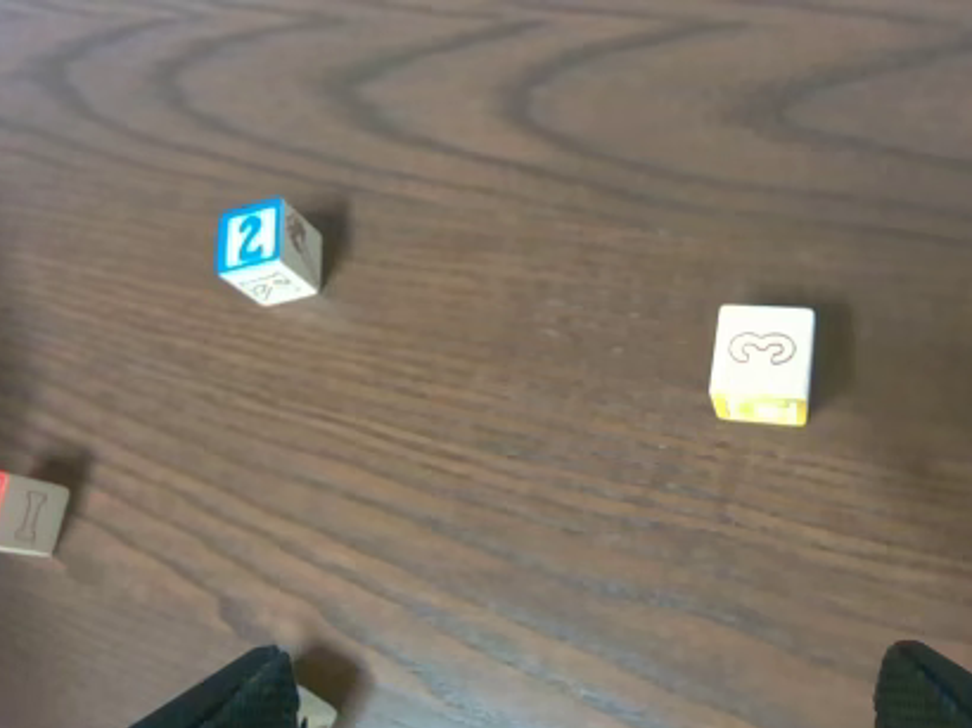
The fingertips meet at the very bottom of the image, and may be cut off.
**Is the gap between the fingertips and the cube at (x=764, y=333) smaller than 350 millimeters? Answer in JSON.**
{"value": true}

